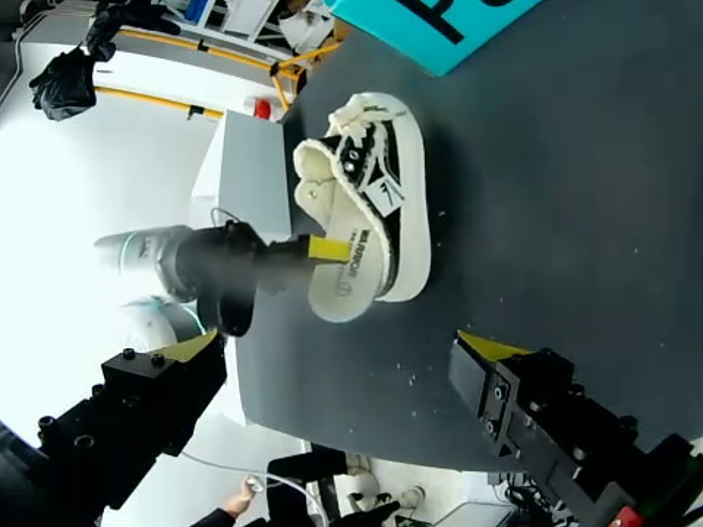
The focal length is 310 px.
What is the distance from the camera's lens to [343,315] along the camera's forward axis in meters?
0.273

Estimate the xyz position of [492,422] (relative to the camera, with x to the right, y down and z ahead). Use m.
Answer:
(0.038, 0.044, 0.070)

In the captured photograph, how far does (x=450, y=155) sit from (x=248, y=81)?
88.69 inches

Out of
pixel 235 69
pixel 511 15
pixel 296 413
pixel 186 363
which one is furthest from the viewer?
pixel 235 69

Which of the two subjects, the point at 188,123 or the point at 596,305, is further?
the point at 188,123

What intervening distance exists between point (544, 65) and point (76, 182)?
2.036m

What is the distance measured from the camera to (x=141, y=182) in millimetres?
1468

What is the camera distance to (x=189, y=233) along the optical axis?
12.79 inches

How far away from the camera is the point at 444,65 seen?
277 mm

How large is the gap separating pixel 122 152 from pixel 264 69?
124.5 centimetres

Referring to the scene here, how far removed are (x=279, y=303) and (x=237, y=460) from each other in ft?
4.985

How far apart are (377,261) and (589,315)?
188mm

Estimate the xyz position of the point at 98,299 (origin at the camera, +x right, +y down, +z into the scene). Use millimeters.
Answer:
(-1291, 229, 1199)

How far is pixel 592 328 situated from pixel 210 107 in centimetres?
255.3

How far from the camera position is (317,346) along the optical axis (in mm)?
465

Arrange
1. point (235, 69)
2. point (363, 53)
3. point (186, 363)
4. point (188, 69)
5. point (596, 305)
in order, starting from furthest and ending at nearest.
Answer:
1. point (235, 69)
2. point (188, 69)
3. point (363, 53)
4. point (596, 305)
5. point (186, 363)

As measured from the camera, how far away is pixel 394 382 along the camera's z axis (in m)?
0.332

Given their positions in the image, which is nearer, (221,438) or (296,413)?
(296,413)

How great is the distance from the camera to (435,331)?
29.5 cm

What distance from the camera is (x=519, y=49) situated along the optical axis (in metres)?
0.213

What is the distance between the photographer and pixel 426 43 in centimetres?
24.7

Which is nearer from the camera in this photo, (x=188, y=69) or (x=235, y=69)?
(x=188, y=69)

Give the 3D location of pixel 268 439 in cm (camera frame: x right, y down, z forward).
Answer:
(-48.5, 109.1, 162.4)
